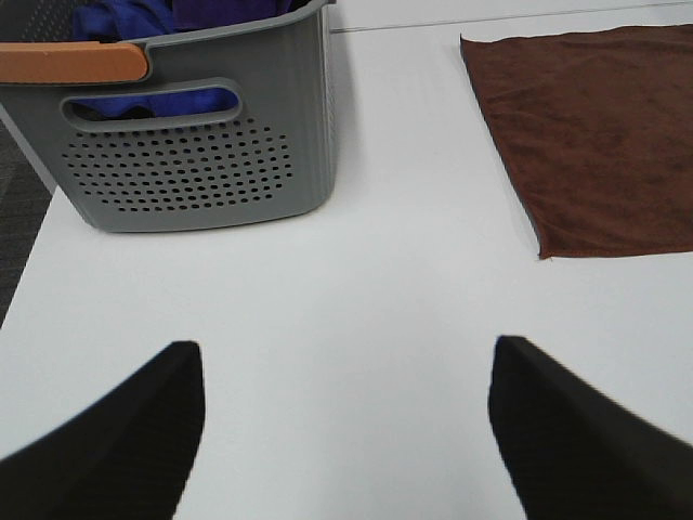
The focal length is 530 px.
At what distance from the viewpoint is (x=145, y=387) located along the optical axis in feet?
0.308

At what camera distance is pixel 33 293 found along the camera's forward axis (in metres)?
0.447

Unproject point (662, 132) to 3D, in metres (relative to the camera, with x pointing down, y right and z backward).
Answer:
(-0.102, 0.312, -0.531)

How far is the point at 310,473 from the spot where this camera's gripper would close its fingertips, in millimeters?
253

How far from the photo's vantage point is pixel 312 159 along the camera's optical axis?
434 millimetres

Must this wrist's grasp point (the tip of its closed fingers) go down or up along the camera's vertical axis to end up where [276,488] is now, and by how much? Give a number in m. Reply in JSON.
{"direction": "down", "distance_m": 0.126}

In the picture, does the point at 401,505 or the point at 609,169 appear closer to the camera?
the point at 401,505

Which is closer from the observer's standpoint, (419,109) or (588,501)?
(588,501)

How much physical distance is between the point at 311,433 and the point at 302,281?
125mm

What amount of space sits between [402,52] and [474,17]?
12.3cm

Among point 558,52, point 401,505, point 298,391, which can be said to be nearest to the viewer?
point 401,505

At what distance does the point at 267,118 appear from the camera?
1.266 feet

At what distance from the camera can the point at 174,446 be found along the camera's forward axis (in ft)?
0.335

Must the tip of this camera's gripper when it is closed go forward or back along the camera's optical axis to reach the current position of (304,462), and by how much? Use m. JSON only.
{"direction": "forward", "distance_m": 0.226}

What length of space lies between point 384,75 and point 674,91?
1.008 feet

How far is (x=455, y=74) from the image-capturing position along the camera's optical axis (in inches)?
24.24

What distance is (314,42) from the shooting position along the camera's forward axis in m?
0.360

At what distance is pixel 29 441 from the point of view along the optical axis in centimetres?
36.6

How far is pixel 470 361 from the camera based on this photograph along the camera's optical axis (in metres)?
0.386

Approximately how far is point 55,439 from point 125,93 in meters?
0.310

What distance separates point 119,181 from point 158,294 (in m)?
0.095

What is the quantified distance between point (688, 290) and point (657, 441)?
0.403 meters

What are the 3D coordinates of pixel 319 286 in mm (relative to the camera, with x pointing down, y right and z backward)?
(41, -20, -436)

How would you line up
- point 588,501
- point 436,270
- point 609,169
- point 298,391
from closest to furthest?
point 588,501
point 298,391
point 436,270
point 609,169

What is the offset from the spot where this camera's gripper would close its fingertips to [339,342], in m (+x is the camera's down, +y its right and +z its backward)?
(0.048, -0.004, -0.281)

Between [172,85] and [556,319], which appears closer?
[172,85]

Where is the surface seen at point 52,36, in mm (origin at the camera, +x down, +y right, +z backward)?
(-176, -258, -476)
